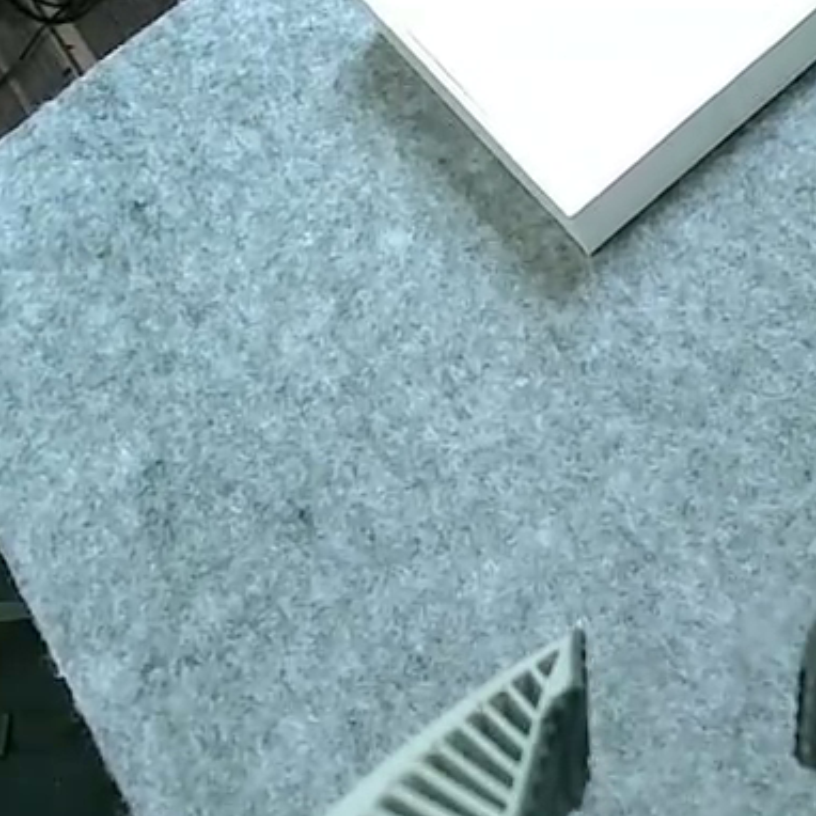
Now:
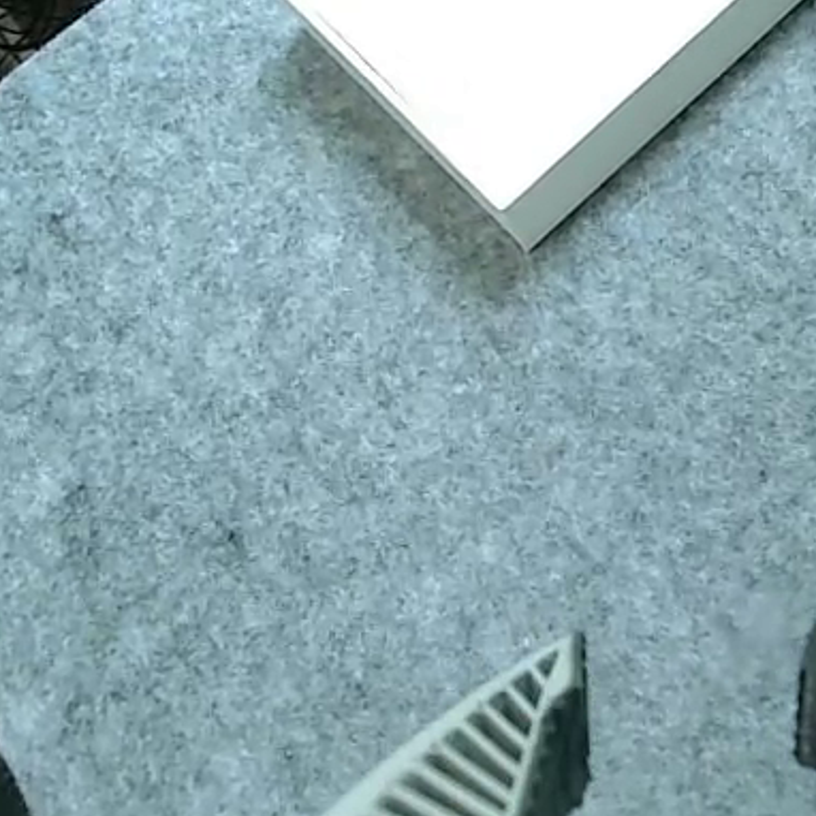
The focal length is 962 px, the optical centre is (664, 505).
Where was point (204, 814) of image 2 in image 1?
[271, 774]
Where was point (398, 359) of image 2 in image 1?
[463, 353]
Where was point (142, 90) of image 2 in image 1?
[222, 86]
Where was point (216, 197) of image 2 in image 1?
[293, 191]
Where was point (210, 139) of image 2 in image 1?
[288, 136]
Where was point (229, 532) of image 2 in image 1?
[299, 510]
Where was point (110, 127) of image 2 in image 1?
[191, 120]
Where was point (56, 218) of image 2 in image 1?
[138, 206]
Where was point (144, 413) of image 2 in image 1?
[219, 395]
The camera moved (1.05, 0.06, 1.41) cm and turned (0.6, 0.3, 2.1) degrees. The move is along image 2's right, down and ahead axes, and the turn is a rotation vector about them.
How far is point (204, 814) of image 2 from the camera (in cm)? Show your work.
Match in image 1: (271, 774)
Lens distortion: small
Corrected for the turn = (271, 774) rotated by (-0.6, -0.3, -2.1) degrees = (274, 800)
Disparity in x = 274 - 204 = 70 px
Pixels from centre = 274 - 664 = -390 px
Depth = (focal length · move right - pixels from centre · move ahead) / disparity = (962 · 1.05 - (-390) · 1.41) / 70 = (1010.1 - (-549.9)) / 70 = 1560 / 70 = 22.3 cm
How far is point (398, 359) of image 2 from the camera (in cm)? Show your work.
Match in image 1: (463, 353)
Lens distortion: small
Corrected for the turn = (463, 353) rotated by (-0.6, -0.3, -2.1) degrees = (453, 371)
Disparity in x = 453 - 398 = 55 px
Pixels from centre = 453 - 664 = -211 px
Depth = (focal length · move right - pixels from centre · move ahead) / disparity = (962 · 1.05 - (-211) · 1.41) / 55 = (1010.1 - (-297.51)) / 55 = 1307.61 / 55 = 23.8 cm
